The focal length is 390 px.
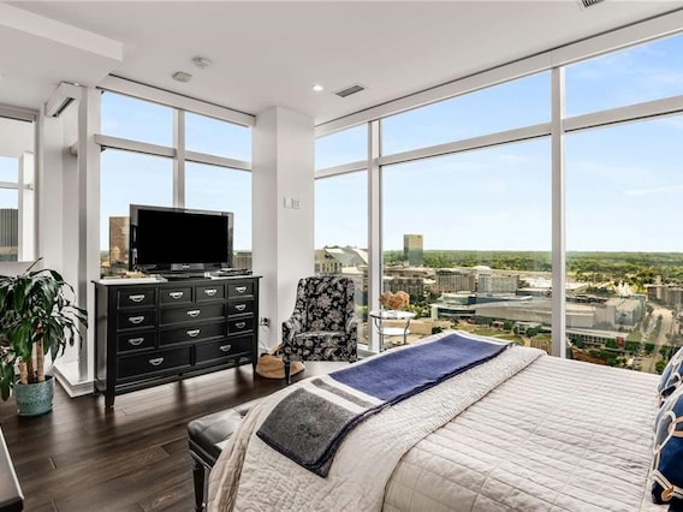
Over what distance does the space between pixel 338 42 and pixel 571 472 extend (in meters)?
3.12

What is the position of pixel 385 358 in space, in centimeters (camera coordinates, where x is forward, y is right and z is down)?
(209, 24, 55)

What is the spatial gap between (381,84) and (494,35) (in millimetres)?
1196

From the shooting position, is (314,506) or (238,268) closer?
(314,506)

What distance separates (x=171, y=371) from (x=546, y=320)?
10.9 ft

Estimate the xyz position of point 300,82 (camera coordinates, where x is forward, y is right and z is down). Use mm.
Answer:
(3864, -401, -1700)

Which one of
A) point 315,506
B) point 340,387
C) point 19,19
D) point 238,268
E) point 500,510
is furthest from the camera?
point 238,268

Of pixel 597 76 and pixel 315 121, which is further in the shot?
pixel 315 121

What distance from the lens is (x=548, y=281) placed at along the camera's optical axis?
10.9ft

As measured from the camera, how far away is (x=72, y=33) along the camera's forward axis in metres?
2.91

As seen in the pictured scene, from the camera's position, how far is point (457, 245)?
13.2 feet

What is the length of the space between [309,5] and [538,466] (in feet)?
9.35

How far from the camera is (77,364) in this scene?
158 inches

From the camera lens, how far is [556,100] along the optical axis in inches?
126

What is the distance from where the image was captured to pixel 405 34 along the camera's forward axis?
2.97 metres

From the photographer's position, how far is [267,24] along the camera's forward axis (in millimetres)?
2874

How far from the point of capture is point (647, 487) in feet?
3.38

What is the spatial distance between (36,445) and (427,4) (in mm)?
3880

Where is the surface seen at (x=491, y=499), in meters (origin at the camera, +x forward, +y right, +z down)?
(1.05, 0.41, 0.66)

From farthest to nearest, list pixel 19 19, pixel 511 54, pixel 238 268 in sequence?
pixel 238 268, pixel 511 54, pixel 19 19

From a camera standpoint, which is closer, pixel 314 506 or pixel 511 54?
pixel 314 506

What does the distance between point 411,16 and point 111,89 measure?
9.38 feet

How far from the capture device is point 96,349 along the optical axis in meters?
3.47
